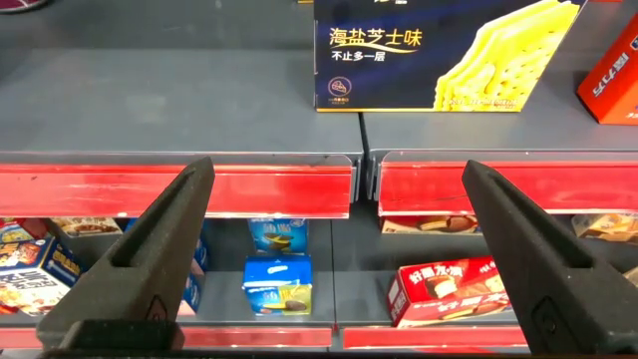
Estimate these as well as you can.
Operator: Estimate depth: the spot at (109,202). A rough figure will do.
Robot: 23 centimeters
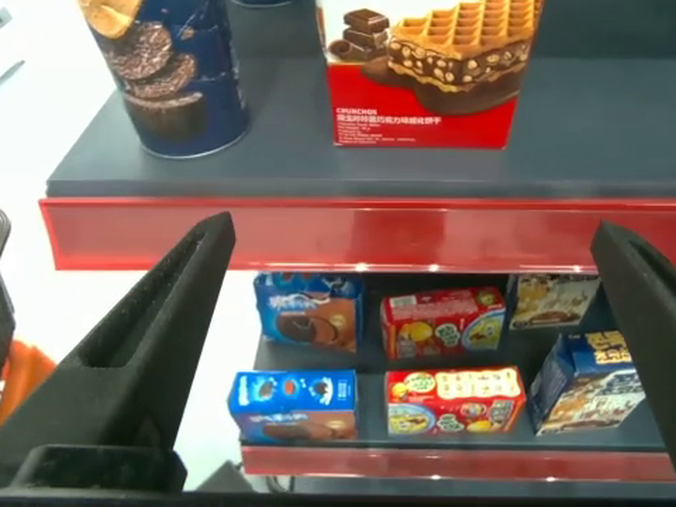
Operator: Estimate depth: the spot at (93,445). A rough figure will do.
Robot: 7 centimeters
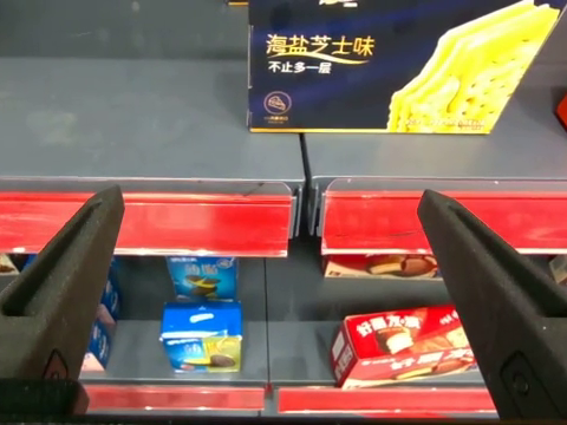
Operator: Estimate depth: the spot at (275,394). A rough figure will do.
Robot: 57 centimeters
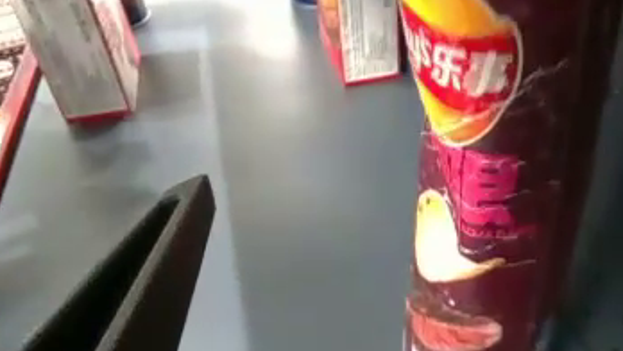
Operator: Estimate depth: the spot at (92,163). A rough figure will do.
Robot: 43 centimeters
